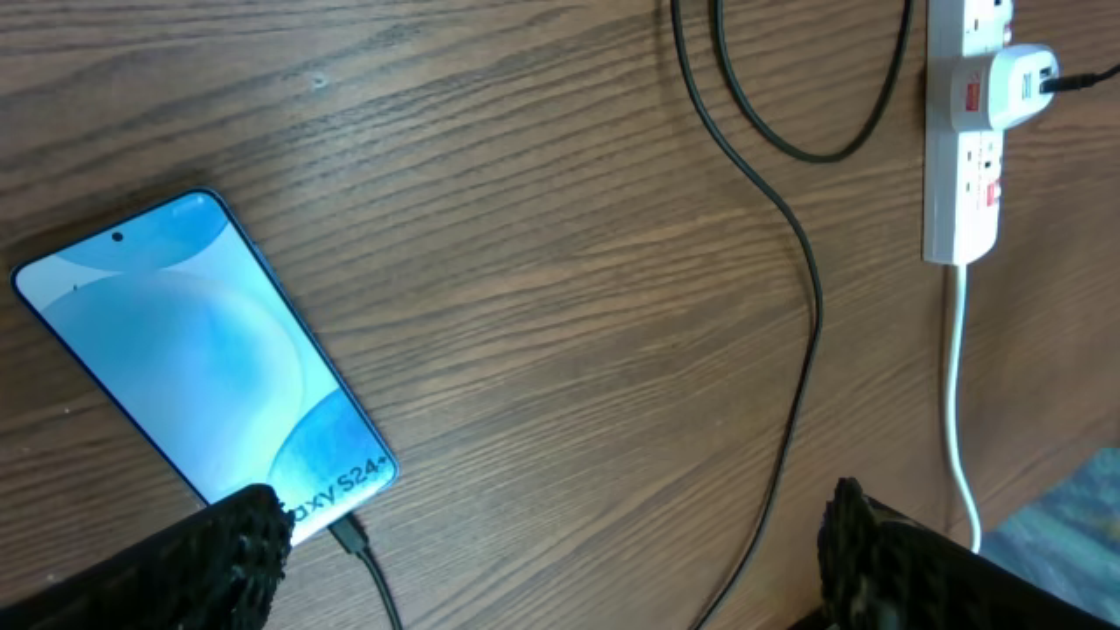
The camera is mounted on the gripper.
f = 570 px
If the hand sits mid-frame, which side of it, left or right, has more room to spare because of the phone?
right

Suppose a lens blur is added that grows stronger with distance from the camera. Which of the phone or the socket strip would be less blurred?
the phone

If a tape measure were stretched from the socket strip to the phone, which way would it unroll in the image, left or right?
left

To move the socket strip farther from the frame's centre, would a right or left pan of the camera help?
left

